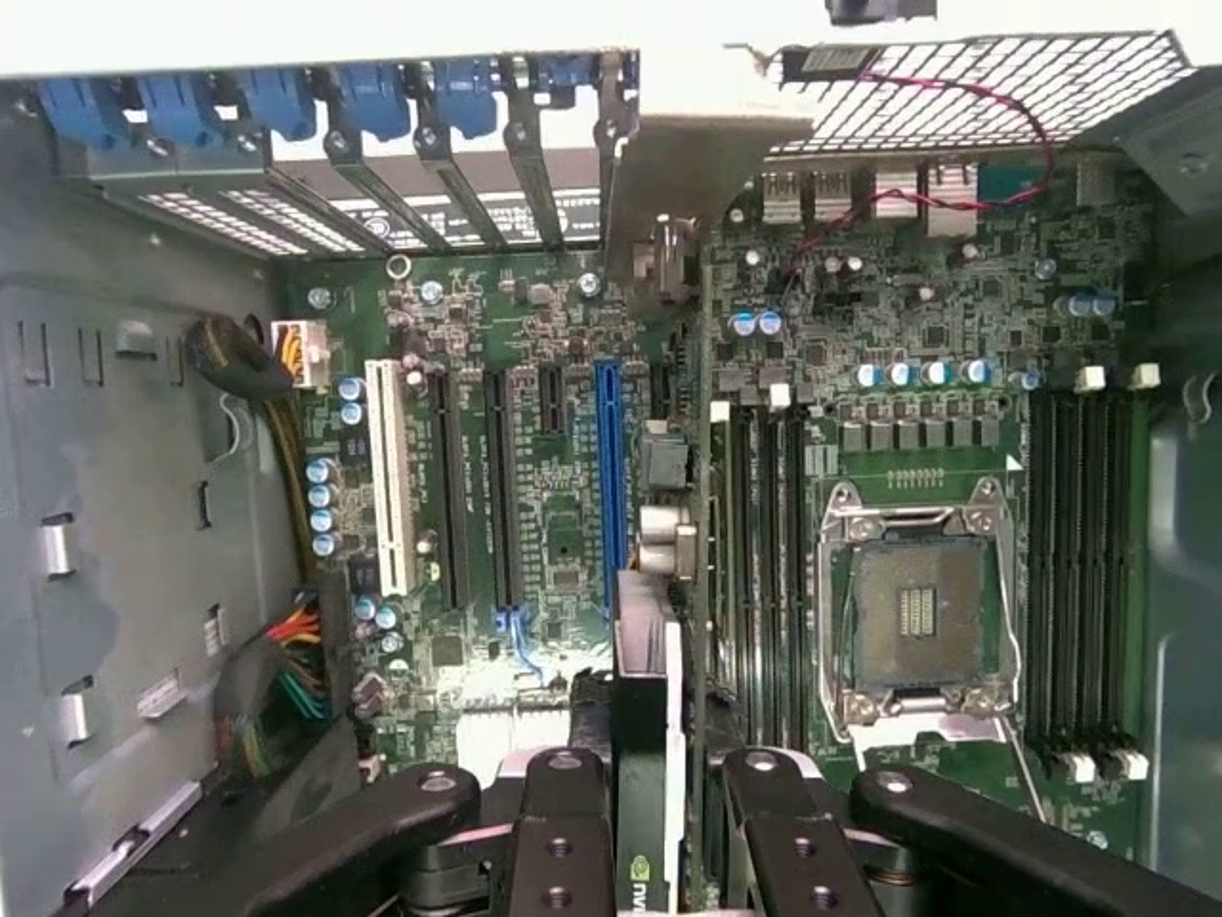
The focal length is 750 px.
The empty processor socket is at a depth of 28.8 cm.
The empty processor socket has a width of 4.8 cm.
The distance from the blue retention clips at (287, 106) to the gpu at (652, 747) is 14.6 cm.
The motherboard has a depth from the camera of 27.7 cm.
